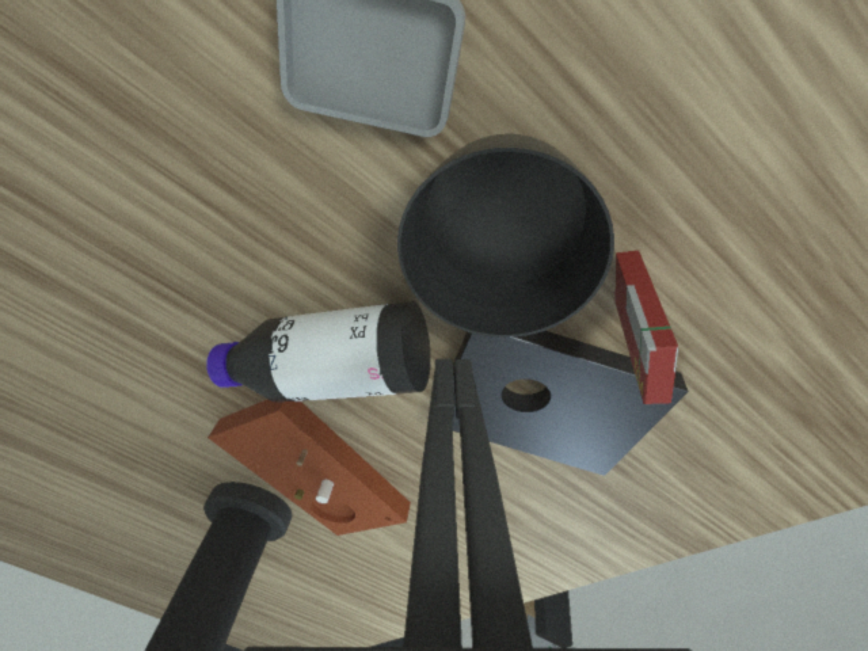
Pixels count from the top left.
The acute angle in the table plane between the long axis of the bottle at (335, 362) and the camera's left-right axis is 14 degrees.
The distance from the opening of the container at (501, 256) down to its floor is 1.5 inches.
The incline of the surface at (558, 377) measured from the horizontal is 0 degrees.
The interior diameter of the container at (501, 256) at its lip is 3.7 inches.
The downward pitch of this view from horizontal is 50 degrees.
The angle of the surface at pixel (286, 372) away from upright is 67 degrees.
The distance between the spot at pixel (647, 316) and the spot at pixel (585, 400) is 4.3 inches.
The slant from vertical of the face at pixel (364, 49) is 90 degrees.
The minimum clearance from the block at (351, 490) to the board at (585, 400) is 3.8 inches.
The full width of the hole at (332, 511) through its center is 1.7 inches.
